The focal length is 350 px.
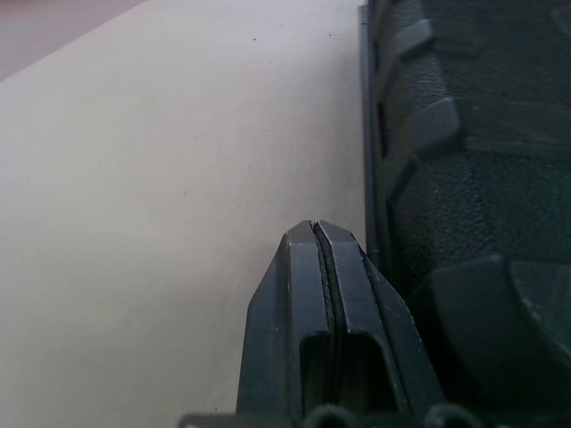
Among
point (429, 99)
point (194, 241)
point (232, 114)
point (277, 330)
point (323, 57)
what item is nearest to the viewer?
point (277, 330)

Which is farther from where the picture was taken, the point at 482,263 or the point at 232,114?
the point at 232,114

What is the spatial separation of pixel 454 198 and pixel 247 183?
0.084 metres

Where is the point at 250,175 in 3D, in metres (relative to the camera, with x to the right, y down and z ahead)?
(-0.014, -0.016, 0.142)

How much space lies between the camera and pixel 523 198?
6.9 cm

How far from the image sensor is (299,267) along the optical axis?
0.069m

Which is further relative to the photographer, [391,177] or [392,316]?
[391,177]

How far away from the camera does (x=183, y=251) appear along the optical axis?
117mm

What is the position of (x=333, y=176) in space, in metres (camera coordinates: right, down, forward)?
(0.019, -0.016, 0.141)

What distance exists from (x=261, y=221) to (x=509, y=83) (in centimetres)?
8.5

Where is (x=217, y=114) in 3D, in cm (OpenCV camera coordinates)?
(-3.3, -4.9, 17.1)

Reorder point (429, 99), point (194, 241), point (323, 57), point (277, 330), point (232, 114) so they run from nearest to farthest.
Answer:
point (277, 330) → point (429, 99) → point (194, 241) → point (232, 114) → point (323, 57)

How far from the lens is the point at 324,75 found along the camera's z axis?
197 millimetres

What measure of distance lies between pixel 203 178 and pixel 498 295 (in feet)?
0.361

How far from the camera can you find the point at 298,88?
0.187 m

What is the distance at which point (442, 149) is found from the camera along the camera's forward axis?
80 millimetres

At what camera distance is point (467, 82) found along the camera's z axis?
0.093 m

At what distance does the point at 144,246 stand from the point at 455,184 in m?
0.096

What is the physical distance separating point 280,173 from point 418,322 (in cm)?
8.6

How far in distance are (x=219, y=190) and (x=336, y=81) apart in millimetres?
101

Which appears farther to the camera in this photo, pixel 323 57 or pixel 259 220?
pixel 323 57

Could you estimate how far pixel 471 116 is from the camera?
83 mm

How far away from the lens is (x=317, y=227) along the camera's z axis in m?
0.087
